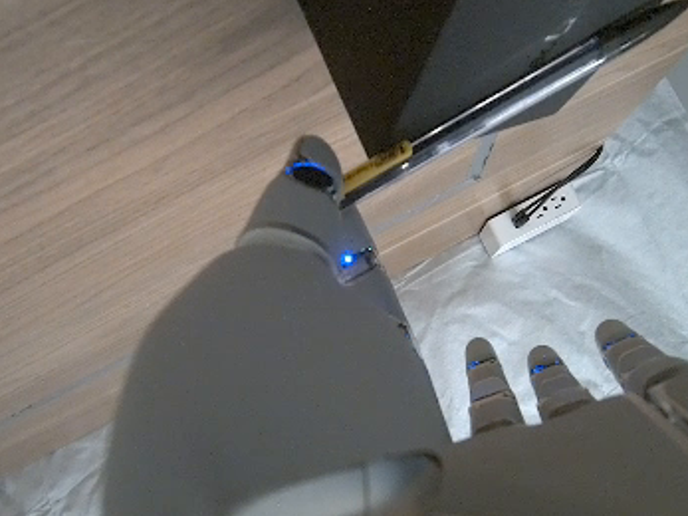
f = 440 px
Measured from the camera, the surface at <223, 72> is 20 centimetres away.
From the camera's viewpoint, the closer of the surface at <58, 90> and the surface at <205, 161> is the surface at <58, 90>.
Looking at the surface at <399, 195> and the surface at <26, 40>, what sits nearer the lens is the surface at <26, 40>.
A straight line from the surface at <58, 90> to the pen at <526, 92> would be 16 centimetres long.
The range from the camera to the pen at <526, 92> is 14 centimetres.
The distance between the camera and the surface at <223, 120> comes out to 22 centimetres.
